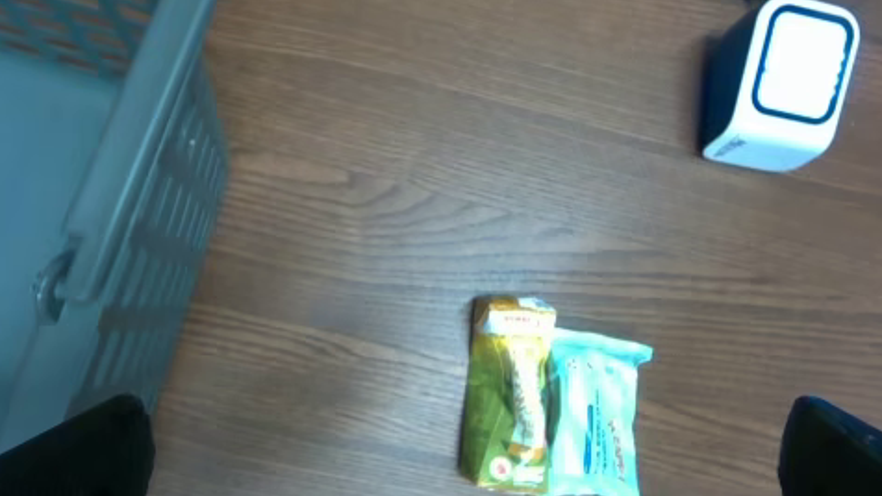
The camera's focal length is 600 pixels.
### What lateral offset do the fingertips have to make up to be aligned with the grey plastic shopping basket seen at column 43, row 160?
a. 11 inches right b. 11 inches left
b.

### Along the gripper's pointing direction, how far is the fingertip plane from the grey plastic shopping basket seen at column 43, row 160?
a. 21 inches b. 13 inches
b.

